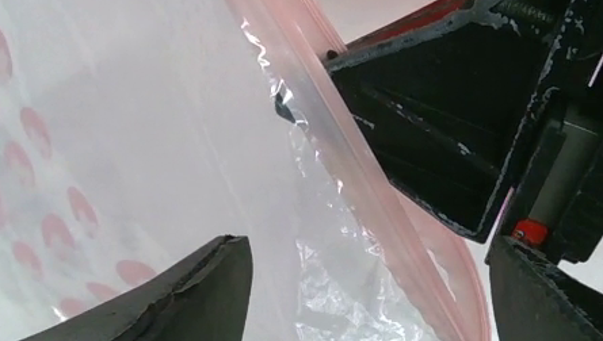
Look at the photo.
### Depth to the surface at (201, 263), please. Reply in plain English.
In this image, the depth of the surface at (201, 263) is roughly 12.3 cm.

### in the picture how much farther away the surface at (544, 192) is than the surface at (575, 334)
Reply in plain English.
Taking the surface at (575, 334) as the reference, the surface at (544, 192) is farther away by 5.2 cm.

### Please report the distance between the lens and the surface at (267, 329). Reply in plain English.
The surface at (267, 329) appears at a camera distance of 41.9 cm.

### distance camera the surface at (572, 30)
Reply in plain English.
The estimated depth of the surface at (572, 30) from the camera is 11.9 cm.

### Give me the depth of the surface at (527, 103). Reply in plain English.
The distance between the camera and the surface at (527, 103) comes out to 13.4 cm.

